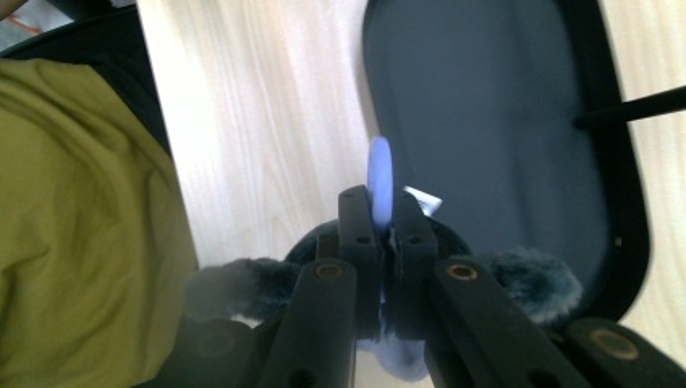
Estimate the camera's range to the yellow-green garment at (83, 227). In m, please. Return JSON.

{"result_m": 0.311}

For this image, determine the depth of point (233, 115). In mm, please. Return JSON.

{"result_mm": 273}

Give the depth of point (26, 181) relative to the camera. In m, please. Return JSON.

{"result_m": 0.294}

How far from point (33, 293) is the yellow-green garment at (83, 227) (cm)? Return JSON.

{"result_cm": 6.6}

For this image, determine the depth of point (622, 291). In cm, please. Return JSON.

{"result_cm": 23.9}

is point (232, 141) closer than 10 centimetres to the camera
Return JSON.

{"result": false}

